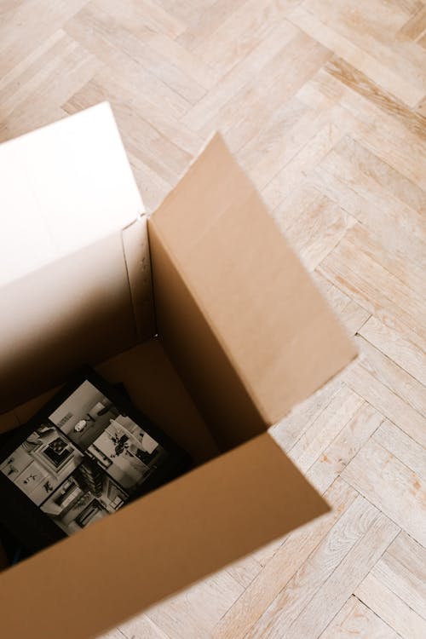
Q: If you stretched a string from the point at (x=106, y=177) straight to the cardboard box flap seen at (x=249, y=285), how long would it be?
1) 2.8 cm
2) 24.0 cm
3) 5.7 cm
4) 11.7 cm
A: 2
Q: Find the depth of the cardboard box flap seen at (x=249, y=285).
1) 110.9 cm
2) 78.6 cm
A: 1
Q: How far is the point at (x=92, y=183) from me, looking through this camera?
1) 58.5 cm
2) 115.8 cm
A: 2
Q: Does the gap between the lens and the point at (x=106, y=177) exceed 90 cm?
1) No
2) Yes
A: 2
Q: Between the point at (x=92, y=183) and the point at (x=221, y=189), what's the distance?
1) 25.5 cm
2) 12.0 cm
3) 17.4 cm
A: 3
